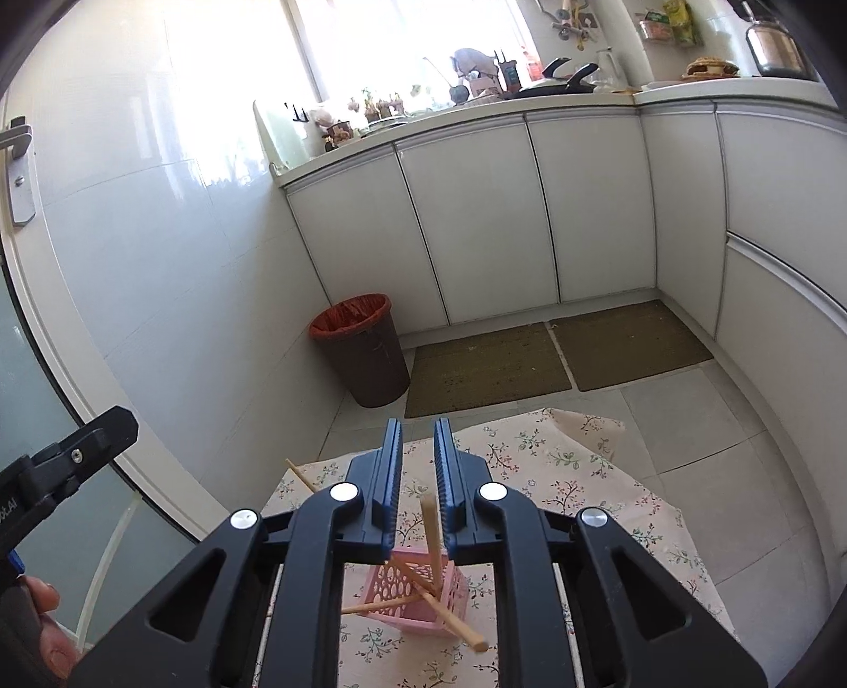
Taking its longest dimension, the brown bin measures about 36.6cm.
Edge to edge, the brown bin spans 22.1cm.
Between the pink basket and the brown bin, the lens is nearest to the pink basket.
